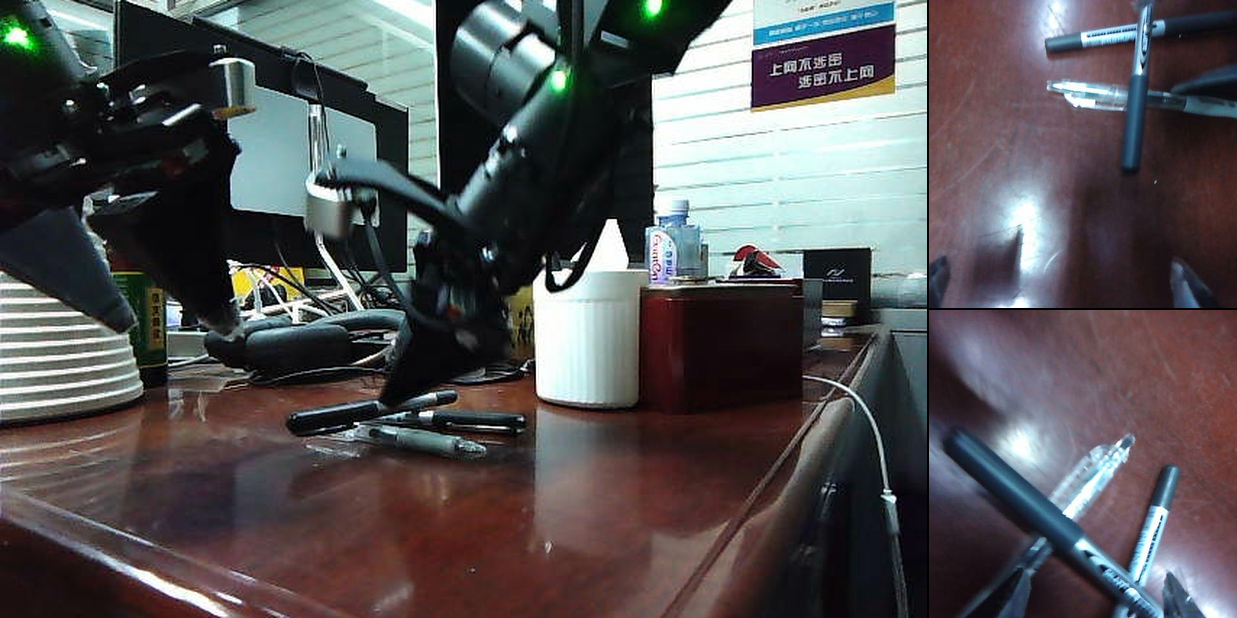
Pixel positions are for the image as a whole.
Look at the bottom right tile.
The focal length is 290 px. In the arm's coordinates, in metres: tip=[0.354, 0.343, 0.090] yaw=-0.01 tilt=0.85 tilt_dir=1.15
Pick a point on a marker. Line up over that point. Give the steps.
Marker: at (1035, 515)
Spot straight below the gripper: (1083, 571)
Error right in the picture ≈ -0.020 m
Error up in the picture ≈ 0.020 m
Picture right, in the arm's axes = (cos(yaw), sin(yaw)) = (cos(-0.01), sin(-0.01)) = (1.000, -0.010)
Picture up, in the arm's axes = (-sin(yaw), cos(yaw)) = (0.010, 1.000)
Move = error right · picture right + error up · picture up = -0.020 · (1.000, -0.010) + 0.020 · (0.010, 1.000) = (-0.020, 0.020) m
New position = tip + move = (0.354, 0.343) + (-0.020, 0.020) = (0.334, 0.363) m
Length of the move = √((-0.020)² + 0.020²) = 0.028 m
Already lined up (within 0.02 m)? 0.028 ≥ 0.02, so no
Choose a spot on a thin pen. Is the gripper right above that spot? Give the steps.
Thin pen: at (1153, 527)
Spot straight below the gripper: (1083, 571)
Error right in the picture ≈ 0.036 m
Error up in the picture ≈ 0.016 m
Picture right, in the arm's axes = (cos(yaw), sin(yaw)) = (cos(-0.01), sin(-0.01)) = (1.000, -0.010)
Picture up, in the arm's axes = (-sin(yaw), cos(yaw)) = (0.010, 1.000)
Move = error right · picture right + error up · picture up = 0.036 · (1.000, -0.010) + 0.016 · (0.010, 1.000) = (0.036, 0.016) m
New position = tip + move = (0.354, 0.343) + (0.036, 0.016) = (0.390, 0.359) m
Length of the move = √(0.036² + 0.016²) = 0.039 m
Lined up (within 0.02 m)? 0.039 ≥ 0.02, so no
